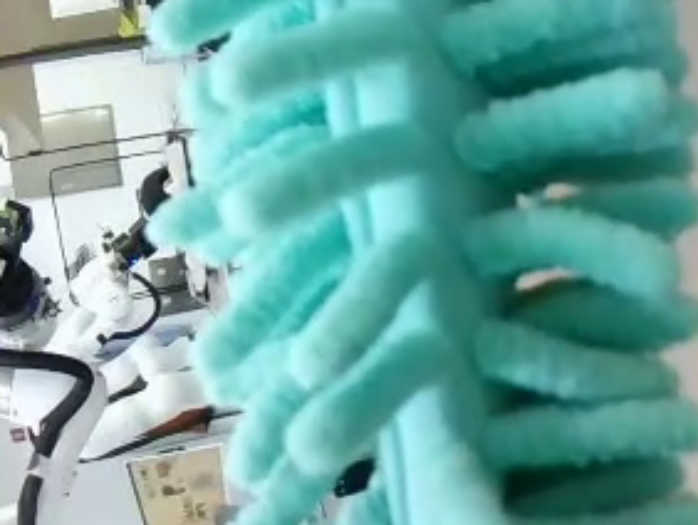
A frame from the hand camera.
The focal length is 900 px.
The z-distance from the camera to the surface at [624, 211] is 10cm.
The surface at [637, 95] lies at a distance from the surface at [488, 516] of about 5cm.
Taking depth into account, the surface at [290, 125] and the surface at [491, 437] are 4cm apart.
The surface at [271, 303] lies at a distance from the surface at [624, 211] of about 4cm.
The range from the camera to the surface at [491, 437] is 9cm.
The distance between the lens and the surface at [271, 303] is 11cm.
